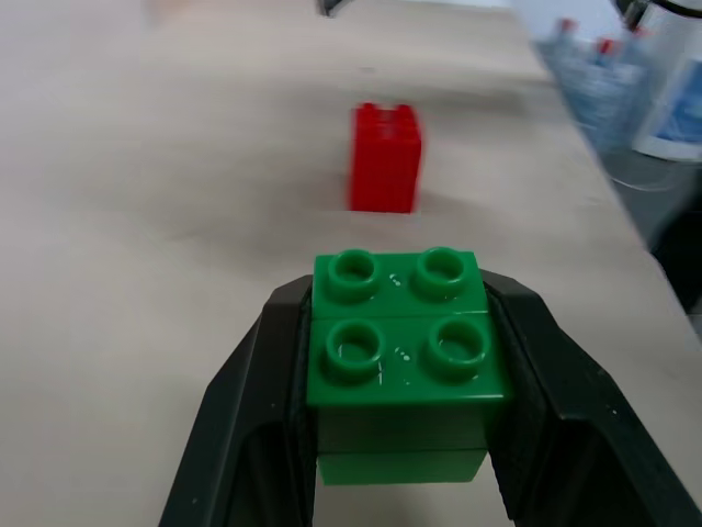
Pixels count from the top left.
Query: For a 4 cm opening, is the red cube seen at 385,156 narrow enough?
(a) Yes (b) No
Result: a
Query: How long is the red cube seen at 385,156?
(a) 4.8 cm (b) 0.5 cm (c) 1.0 cm (d) 2.2 cm
Result: a
Query: I need the length of the green cube seen at 405,352.
(a) 1.9 cm (b) 4.5 cm (c) 2.9 cm (d) 7.0 cm
Result: b
